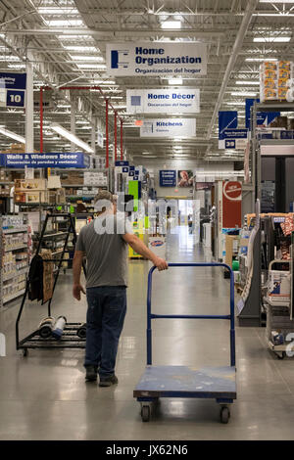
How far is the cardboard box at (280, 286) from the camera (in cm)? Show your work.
Edge pixels: (279, 271), (279, 301)
True size ~ 30.5 cm
Apparent size = 301 - 271 = 30 px
Focal length ~ 550 px
Distance from the camera = focal length * true size / apparent size = 550 * 30.5 / 30 = 559.2 cm
